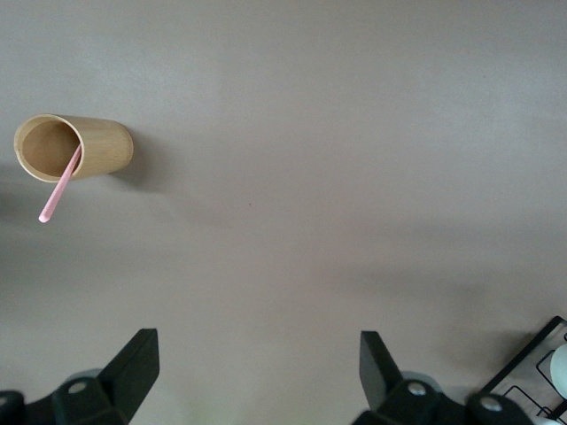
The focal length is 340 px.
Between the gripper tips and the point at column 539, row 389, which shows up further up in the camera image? The gripper tips are further up in the camera image.
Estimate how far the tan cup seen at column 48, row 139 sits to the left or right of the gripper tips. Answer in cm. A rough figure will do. Looks like 29 centimetres left.
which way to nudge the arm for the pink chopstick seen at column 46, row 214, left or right Confirmed: left.
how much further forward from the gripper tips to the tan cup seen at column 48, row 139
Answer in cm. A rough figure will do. Approx. 29 centimetres.
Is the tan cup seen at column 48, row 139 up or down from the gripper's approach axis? For pointing at the tan cup seen at column 48, row 139, the required vertical shift in the end effector's frame is up.
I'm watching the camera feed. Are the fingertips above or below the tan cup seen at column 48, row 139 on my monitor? In the photo, the fingertips are below the tan cup seen at column 48, row 139.
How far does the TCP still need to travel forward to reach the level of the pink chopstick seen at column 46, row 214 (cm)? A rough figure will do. About 18 centimetres along the axis.
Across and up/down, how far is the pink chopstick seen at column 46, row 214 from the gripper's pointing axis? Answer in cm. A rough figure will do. The gripper should go 22 centimetres left and 4 centimetres up.
